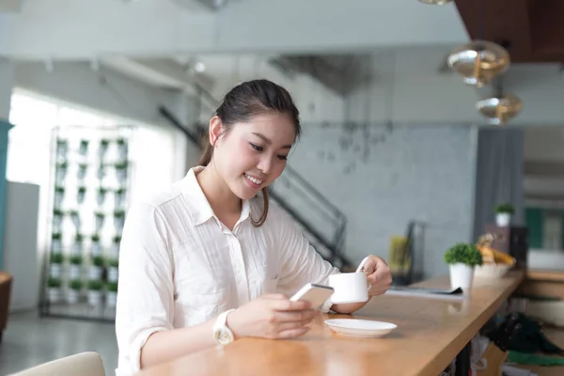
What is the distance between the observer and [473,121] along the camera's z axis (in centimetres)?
1191

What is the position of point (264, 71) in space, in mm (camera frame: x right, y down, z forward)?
(-309, -2062, 12109)

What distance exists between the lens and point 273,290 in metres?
2.02

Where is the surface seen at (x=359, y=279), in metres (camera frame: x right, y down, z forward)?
(0.19, 0.23, 1.70)

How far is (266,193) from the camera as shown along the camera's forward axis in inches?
82.9

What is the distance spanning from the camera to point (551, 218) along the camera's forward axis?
27.5 meters

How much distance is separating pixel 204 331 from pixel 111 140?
7.67 m

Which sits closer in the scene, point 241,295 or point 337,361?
point 337,361

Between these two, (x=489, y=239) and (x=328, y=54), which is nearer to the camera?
(x=489, y=239)

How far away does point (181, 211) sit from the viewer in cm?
184

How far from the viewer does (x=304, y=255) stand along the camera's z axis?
2199 millimetres

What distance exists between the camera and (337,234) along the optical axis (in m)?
13.1

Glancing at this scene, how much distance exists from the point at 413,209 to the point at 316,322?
11065mm

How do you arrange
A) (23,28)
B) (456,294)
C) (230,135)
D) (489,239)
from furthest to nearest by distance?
(23,28) > (489,239) > (456,294) > (230,135)

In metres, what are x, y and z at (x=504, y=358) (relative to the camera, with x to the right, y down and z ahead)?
(0.99, 0.76, 3.04)

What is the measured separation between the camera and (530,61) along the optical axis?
6824 millimetres

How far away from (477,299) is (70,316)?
7.16 m

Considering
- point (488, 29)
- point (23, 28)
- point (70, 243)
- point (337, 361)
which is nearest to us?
point (337, 361)

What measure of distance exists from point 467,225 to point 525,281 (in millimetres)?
7454

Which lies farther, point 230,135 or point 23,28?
point 23,28

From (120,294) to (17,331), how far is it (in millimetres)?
6796

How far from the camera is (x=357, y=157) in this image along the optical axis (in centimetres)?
1307

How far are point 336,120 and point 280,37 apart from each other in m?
6.12
